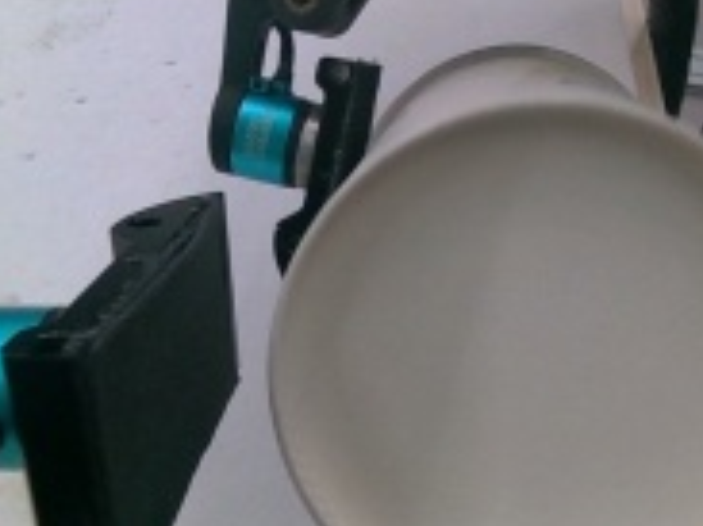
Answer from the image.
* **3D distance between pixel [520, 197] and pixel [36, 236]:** 22 centimetres
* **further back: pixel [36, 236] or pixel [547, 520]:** Pixel [36, 236]
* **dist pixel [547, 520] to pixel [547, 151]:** 4 centimetres
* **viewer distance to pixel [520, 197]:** 7 centimetres
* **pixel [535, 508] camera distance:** 8 centimetres
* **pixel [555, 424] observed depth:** 8 centimetres
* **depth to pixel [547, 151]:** 7 centimetres
